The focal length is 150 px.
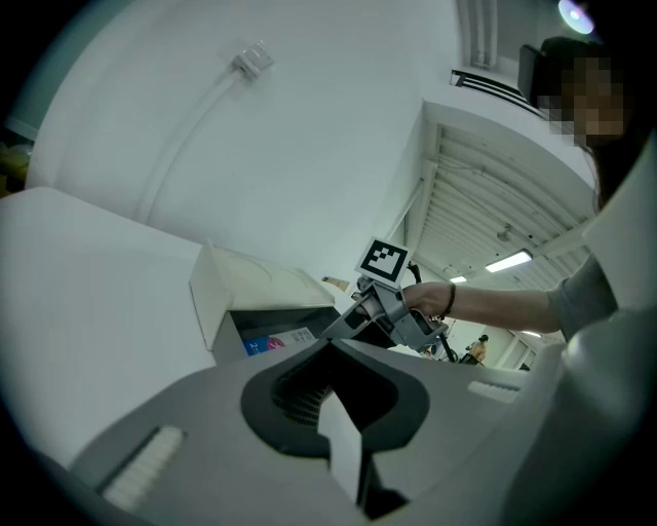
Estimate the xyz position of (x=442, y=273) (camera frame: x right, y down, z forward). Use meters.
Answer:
(3.787, 0.419, 4.430)

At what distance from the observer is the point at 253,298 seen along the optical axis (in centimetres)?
17.5

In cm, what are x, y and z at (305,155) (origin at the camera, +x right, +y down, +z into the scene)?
(-8.9, -40.8, 52.7)

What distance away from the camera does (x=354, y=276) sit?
1844 mm

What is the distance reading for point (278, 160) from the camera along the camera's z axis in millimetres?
466

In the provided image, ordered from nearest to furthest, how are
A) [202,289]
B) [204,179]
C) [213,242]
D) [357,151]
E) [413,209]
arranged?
[202,289] → [204,179] → [213,242] → [357,151] → [413,209]

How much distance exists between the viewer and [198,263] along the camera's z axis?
19.4 centimetres

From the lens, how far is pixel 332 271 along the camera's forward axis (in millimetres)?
1279

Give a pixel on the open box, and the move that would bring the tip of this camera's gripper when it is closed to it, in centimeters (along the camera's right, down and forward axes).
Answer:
(222, 308), offset (-11.9, -0.4, 2.9)

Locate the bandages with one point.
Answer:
(271, 341)

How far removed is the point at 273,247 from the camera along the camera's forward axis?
67.0 centimetres

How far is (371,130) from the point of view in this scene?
680 millimetres

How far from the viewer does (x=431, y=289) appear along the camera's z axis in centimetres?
20.0

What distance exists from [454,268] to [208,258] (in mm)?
5669

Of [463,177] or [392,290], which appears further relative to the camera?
[463,177]

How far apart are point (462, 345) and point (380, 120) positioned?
558.7 centimetres

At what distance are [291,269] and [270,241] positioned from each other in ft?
1.10

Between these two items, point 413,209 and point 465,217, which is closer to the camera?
point 465,217

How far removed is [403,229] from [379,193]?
2.96 metres
